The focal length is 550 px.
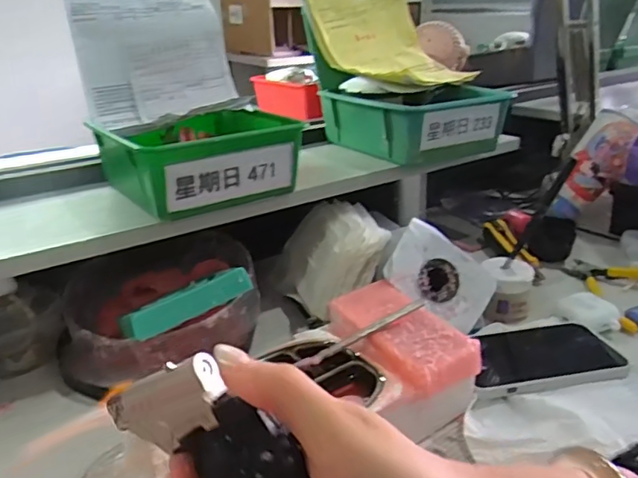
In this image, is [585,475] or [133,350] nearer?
[585,475]

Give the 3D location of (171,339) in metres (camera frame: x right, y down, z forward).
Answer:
(-0.123, 0.084, 0.457)

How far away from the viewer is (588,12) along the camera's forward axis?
78.6 cm

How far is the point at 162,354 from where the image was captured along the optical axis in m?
0.457

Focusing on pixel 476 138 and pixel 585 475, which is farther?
pixel 476 138

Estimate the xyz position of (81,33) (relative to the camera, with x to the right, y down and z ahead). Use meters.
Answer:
(-0.230, -0.199, 0.524)

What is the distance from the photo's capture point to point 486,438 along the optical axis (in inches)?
15.40

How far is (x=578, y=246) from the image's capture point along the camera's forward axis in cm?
76.0

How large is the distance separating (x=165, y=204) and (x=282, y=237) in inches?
9.00

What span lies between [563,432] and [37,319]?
449mm

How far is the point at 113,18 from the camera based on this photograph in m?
0.542

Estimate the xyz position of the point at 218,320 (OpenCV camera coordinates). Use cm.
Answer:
(-8.8, 7.1, 47.4)

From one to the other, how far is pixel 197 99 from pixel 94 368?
28.2cm

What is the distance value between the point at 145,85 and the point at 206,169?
0.528 ft

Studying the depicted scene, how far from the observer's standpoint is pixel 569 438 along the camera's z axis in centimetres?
37.9

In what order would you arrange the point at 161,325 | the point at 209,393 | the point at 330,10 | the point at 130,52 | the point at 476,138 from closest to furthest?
1. the point at 209,393
2. the point at 161,325
3. the point at 130,52
4. the point at 476,138
5. the point at 330,10

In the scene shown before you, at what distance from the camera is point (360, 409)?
8.55 inches

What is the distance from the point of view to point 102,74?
1.742 feet

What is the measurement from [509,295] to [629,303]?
176 mm

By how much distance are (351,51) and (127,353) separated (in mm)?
471

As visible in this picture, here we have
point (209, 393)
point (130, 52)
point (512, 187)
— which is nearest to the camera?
point (209, 393)

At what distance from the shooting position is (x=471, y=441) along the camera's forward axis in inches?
15.53

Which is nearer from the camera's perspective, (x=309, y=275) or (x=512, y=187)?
(x=309, y=275)
